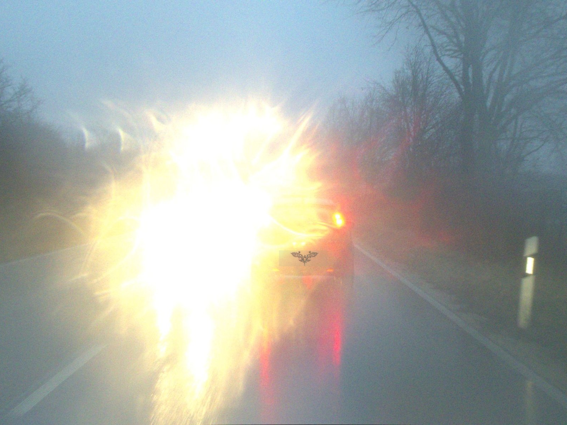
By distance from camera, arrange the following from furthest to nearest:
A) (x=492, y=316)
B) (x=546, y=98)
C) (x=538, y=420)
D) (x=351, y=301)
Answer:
1. (x=546, y=98)
2. (x=351, y=301)
3. (x=492, y=316)
4. (x=538, y=420)

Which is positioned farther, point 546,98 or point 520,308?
point 546,98

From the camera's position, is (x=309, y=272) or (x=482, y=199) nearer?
(x=309, y=272)

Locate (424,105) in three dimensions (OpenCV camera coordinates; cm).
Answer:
(687, -516, 5893)

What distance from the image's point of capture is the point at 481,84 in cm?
3049

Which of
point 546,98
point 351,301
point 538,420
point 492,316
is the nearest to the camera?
point 538,420

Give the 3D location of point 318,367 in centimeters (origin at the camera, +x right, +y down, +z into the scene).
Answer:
(53, 233, 1844)

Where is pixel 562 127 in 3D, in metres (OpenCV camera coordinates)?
(6.93, -2.10, 30.07)

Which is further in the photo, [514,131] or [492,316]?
[514,131]

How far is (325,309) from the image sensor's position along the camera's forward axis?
60.7 ft

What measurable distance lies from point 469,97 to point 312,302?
762 inches

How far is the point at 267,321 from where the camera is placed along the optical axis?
18.4 m

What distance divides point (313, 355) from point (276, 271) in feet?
4.55

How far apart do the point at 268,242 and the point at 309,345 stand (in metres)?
1.68

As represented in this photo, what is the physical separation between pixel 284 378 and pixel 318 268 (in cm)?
175

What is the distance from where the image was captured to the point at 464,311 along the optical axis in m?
16.2

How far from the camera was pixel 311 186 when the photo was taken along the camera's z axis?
18.7 metres

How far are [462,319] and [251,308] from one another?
4668 millimetres

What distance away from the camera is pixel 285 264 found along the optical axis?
1850 centimetres

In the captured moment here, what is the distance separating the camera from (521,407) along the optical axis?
13.7 metres

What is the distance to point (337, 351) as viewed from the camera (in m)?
18.5

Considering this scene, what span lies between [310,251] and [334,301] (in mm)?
831

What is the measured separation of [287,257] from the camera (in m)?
18.5
